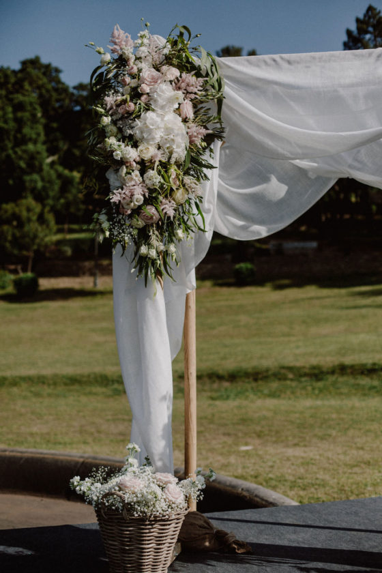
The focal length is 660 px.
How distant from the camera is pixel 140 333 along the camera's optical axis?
3.17 metres

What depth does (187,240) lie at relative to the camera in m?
3.28

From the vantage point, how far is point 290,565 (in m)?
3.01

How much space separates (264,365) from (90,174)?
7546 millimetres

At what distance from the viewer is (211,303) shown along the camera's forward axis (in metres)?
18.2

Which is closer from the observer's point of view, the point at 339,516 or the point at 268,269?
the point at 339,516

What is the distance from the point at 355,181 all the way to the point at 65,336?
39.9 ft

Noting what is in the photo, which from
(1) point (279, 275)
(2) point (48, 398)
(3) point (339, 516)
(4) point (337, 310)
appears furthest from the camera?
(1) point (279, 275)

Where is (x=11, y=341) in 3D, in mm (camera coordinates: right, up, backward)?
(-3849, -1180, -14117)

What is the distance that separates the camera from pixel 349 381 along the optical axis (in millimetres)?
9078

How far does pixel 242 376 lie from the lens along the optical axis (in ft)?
32.1

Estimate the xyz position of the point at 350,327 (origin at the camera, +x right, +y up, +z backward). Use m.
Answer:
(3.28, -0.85, -13.47)

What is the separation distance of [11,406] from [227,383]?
3.03m

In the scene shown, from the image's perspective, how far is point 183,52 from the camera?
3189 millimetres

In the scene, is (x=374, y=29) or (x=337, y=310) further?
(x=374, y=29)

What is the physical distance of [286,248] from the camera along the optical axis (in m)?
23.7

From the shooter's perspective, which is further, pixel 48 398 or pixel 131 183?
pixel 48 398

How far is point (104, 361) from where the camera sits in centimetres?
1127

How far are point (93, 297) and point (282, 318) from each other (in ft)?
24.1

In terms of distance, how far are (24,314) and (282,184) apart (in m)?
15.0

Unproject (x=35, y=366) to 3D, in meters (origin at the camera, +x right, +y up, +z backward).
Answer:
(-2.64, -1.36, -11.12)

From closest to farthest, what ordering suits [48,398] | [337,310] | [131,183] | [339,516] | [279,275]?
[131,183] < [339,516] < [48,398] < [337,310] < [279,275]

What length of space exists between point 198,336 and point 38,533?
1042cm
